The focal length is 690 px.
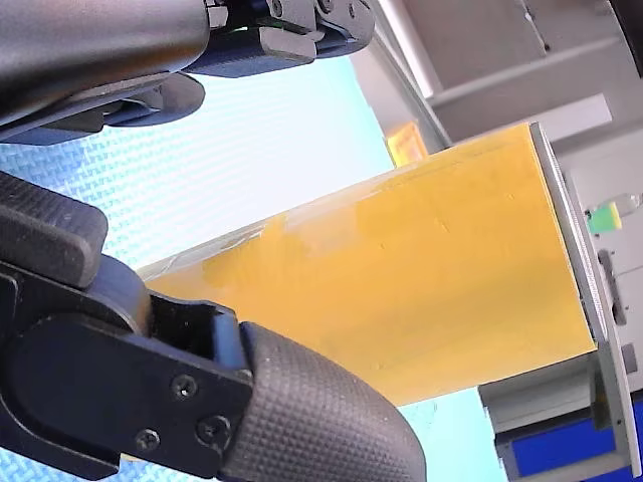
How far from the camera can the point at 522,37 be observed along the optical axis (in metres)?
2.178

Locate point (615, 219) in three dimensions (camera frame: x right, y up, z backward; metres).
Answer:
(0.843, 0.139, -1.491)

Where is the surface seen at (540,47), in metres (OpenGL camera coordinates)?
(0.950, 0.820, -2.150)

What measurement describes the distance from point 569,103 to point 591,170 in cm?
31.2

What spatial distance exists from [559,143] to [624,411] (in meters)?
1.135

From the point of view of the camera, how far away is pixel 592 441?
215.2 cm

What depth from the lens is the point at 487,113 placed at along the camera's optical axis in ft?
7.643

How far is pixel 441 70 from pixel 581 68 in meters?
0.552

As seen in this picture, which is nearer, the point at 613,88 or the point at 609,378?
the point at 609,378

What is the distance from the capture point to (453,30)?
7.511 ft

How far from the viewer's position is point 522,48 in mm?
2190

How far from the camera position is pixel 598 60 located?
6.812 feet

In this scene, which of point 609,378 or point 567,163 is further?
point 567,163

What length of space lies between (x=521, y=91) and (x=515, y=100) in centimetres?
4.4

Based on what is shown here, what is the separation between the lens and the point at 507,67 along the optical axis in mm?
2241

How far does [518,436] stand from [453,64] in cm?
138.8

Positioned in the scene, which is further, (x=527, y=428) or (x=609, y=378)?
(x=527, y=428)

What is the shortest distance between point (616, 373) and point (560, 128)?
1.114 metres

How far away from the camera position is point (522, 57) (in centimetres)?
220.1

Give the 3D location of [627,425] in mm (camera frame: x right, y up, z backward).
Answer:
(903, -386, -1481)

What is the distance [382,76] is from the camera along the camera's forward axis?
1.824m
